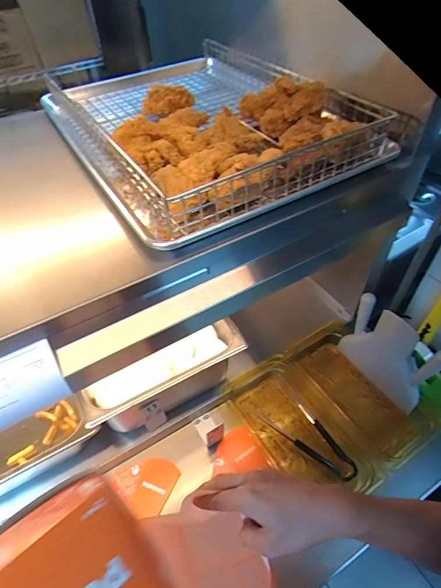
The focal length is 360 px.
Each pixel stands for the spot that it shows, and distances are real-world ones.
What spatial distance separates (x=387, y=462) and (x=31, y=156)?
0.873m

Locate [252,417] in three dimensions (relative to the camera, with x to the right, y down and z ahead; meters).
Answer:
(0.069, 0.261, 0.760)

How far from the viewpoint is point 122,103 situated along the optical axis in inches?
32.36

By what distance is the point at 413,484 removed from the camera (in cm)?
66.7

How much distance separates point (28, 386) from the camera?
0.415 m

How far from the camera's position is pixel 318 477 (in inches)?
27.83

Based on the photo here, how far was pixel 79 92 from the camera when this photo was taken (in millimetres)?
850

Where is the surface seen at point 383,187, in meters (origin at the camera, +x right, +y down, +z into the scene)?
(0.274, -0.179, 0.603)

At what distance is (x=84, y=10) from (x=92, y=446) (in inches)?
73.03

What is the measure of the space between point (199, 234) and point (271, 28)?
70.4cm

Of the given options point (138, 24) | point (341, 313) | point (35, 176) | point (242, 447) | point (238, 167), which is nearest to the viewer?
point (238, 167)

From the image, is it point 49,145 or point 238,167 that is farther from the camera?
point 49,145

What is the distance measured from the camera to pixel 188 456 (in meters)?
0.749

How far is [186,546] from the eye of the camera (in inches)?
22.92

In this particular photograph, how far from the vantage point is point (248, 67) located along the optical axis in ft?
2.667

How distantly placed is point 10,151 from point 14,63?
137.0 cm

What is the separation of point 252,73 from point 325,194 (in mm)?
437

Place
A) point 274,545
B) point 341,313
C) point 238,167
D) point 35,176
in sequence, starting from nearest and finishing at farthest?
1. point 274,545
2. point 238,167
3. point 35,176
4. point 341,313

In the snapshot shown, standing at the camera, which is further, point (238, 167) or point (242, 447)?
point (242, 447)

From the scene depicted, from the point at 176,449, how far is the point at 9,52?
73.87 inches

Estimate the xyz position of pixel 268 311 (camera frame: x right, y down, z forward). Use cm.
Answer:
(13.7, 5.0, 101.7)

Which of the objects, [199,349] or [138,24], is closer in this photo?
[199,349]

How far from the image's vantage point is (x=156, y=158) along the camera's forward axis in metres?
0.552
